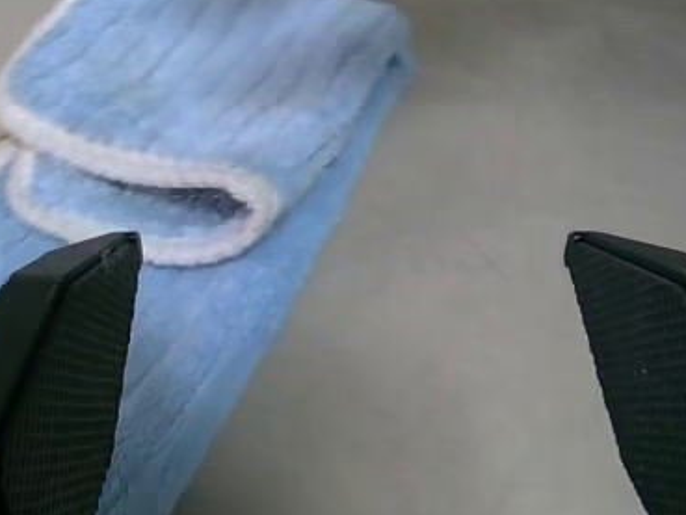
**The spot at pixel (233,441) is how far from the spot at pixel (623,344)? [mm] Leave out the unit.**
102

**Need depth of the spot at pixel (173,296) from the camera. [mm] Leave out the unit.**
188

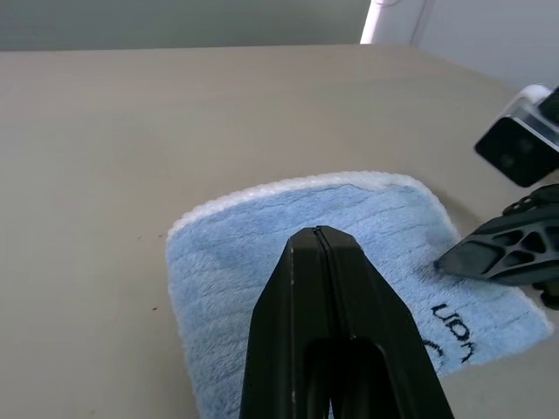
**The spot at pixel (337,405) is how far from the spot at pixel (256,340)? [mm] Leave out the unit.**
20

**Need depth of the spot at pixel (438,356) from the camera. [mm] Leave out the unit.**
142

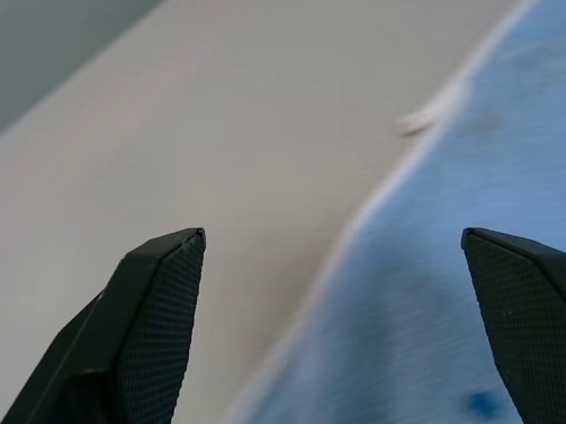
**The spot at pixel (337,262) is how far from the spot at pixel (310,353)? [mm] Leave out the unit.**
44

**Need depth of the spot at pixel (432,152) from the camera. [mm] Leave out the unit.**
227

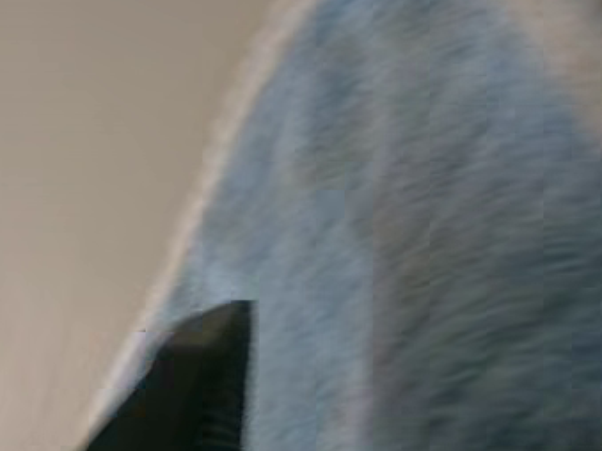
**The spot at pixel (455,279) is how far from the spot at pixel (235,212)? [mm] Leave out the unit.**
70

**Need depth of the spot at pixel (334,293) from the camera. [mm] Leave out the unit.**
111

